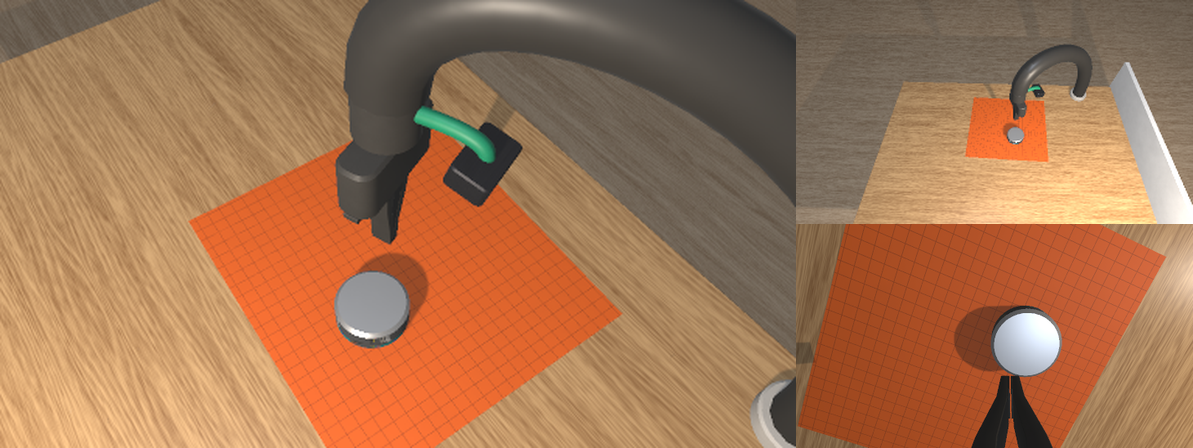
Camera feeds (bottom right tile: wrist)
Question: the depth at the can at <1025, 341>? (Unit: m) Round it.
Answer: It's 0.27 metres away.

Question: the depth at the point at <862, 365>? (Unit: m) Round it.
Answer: Roughly 0.32 metres from the viewpoint.

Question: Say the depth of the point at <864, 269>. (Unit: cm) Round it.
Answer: It's 28 centimetres away.

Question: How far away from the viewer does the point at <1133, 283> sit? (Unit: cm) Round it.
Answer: The point at <1133, 283> sits about 28 centimetres away.

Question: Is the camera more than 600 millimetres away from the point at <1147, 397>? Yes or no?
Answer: no

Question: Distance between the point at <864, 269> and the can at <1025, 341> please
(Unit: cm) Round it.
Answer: Just about 21 centimetres.

